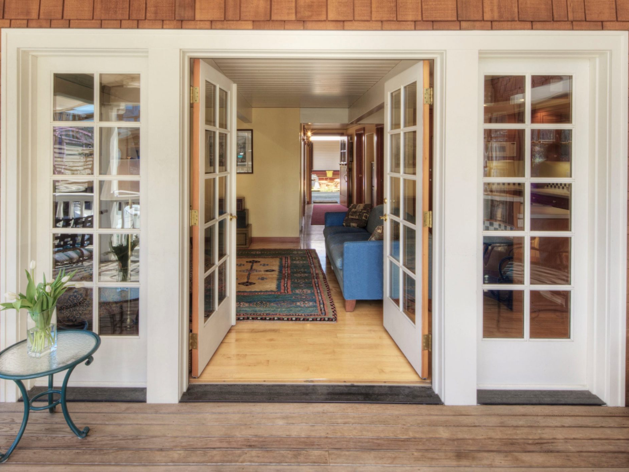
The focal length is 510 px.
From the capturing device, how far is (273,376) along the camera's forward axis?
10.7 ft

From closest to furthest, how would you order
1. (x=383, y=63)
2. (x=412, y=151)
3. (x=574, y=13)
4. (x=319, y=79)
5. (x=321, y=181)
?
(x=574, y=13)
(x=412, y=151)
(x=383, y=63)
(x=319, y=79)
(x=321, y=181)

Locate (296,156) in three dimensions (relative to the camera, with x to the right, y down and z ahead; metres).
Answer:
(-0.33, -1.42, 9.13)

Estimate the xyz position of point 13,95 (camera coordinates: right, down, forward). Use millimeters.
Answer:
(-1629, -762, 2768)

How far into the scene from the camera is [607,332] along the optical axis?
9.37ft

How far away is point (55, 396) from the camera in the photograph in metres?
2.89

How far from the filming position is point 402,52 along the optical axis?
281cm

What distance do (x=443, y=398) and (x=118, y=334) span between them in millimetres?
1932

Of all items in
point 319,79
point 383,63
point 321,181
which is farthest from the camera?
point 321,181

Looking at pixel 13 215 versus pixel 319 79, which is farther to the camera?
pixel 319 79

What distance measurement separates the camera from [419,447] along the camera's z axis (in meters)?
2.42

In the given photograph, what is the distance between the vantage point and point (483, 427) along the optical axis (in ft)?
8.54

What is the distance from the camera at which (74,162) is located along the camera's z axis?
2959 mm

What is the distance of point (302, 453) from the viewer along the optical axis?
2.37 m

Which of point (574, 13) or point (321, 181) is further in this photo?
point (321, 181)

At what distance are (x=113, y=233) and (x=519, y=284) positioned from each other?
2388 mm

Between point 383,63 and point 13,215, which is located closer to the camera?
point 13,215

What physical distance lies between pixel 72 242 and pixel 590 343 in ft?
10.1

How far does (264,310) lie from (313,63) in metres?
2.44

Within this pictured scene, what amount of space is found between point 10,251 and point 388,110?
261 cm

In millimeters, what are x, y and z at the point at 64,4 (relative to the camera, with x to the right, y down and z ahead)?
(-1351, -1252, 2764)

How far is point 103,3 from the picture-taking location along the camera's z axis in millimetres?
2767

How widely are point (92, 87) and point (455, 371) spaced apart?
8.60 ft
